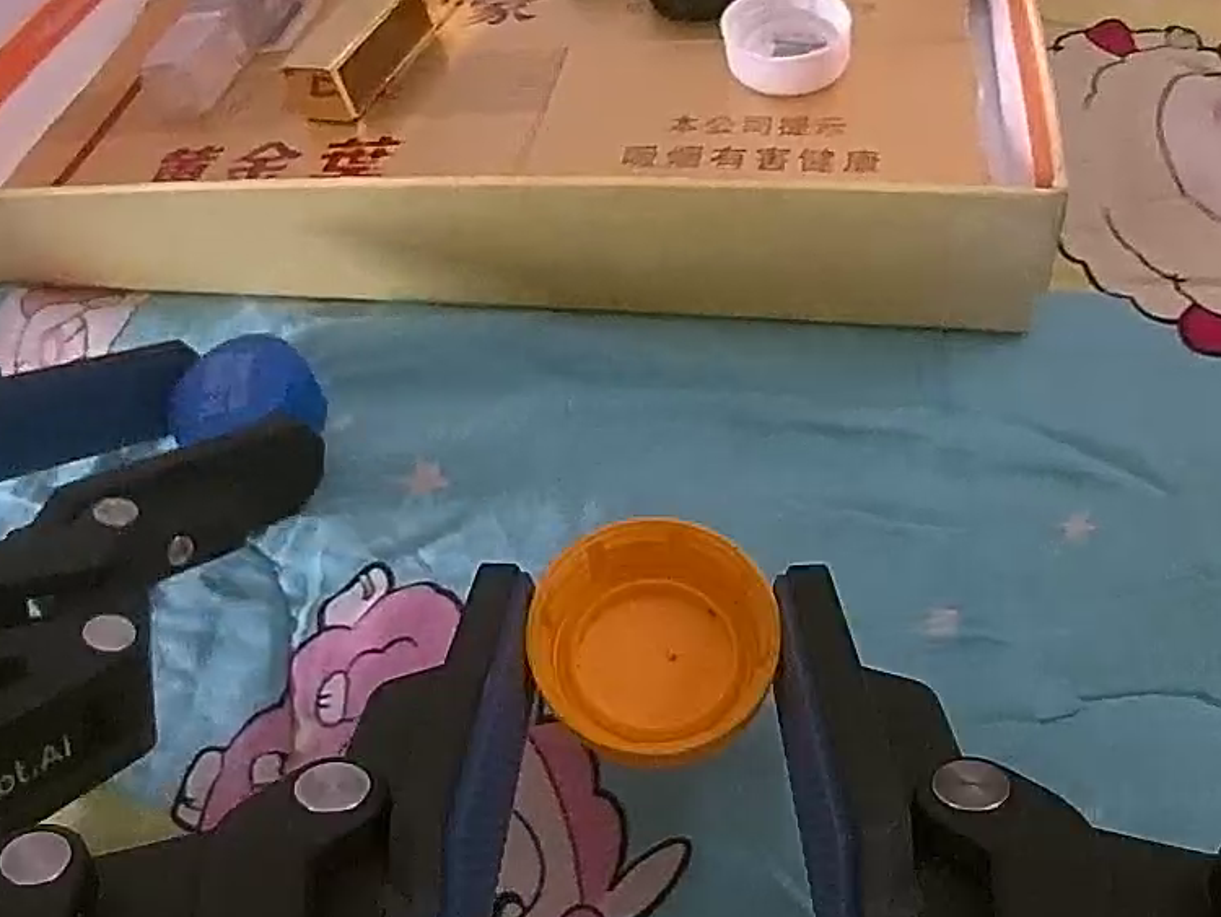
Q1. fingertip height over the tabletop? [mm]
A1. 20 mm.

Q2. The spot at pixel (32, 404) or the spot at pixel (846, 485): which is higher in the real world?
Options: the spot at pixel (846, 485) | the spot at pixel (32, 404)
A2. the spot at pixel (32, 404)

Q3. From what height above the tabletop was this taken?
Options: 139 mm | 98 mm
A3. 139 mm

